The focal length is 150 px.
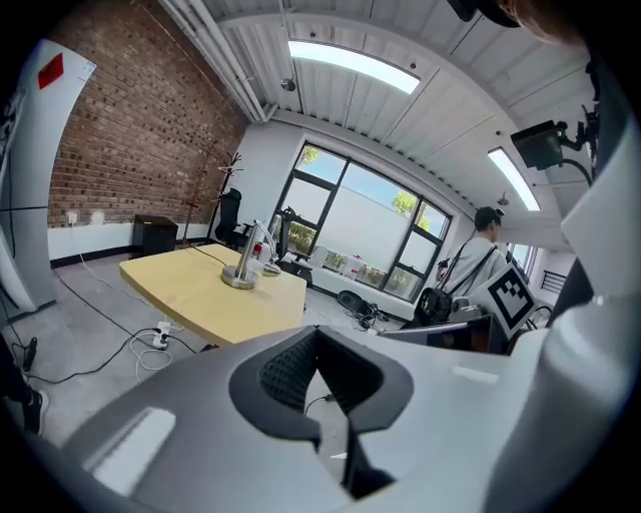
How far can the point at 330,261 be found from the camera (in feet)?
9.873

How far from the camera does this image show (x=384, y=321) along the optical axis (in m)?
2.598

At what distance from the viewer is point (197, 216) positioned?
2.252 m

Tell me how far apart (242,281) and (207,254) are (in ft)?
0.973

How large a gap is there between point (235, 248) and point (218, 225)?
0.473 meters

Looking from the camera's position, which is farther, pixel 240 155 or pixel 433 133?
pixel 240 155

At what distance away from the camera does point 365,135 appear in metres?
2.268

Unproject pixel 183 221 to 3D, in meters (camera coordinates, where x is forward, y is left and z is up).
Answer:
(1.966, 2.166, 0.511)

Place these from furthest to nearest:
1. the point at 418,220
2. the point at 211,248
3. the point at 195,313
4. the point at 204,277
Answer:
the point at 418,220
the point at 211,248
the point at 204,277
the point at 195,313

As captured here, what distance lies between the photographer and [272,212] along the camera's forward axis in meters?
2.796

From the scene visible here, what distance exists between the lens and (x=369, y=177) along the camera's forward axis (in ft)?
9.245

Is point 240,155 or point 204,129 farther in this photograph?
point 240,155

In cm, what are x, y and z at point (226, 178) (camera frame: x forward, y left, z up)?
(219.6, 152.8, 126.6)

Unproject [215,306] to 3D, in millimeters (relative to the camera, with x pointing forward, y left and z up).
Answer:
(373, 289, -152)

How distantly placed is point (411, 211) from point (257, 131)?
3560mm

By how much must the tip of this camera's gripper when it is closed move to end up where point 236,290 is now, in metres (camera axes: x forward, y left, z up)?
(0.390, 0.296, -0.080)

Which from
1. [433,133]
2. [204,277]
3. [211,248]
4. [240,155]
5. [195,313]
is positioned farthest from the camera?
[240,155]

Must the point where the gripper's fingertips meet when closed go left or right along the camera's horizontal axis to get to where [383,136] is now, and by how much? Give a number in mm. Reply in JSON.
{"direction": "right", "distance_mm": 1123}

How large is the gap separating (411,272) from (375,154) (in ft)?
8.346

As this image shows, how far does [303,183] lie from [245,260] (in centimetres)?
270.5

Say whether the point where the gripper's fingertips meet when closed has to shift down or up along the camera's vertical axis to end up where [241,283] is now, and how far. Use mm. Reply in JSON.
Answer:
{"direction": "down", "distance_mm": 56}

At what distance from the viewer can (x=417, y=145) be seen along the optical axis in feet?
6.130

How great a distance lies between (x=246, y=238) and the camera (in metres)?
2.401

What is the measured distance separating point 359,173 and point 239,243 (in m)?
2.591

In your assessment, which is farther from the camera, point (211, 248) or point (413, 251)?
point (413, 251)

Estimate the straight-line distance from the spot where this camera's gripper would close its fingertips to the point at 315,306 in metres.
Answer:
2.251

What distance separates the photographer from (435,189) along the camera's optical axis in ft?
8.042
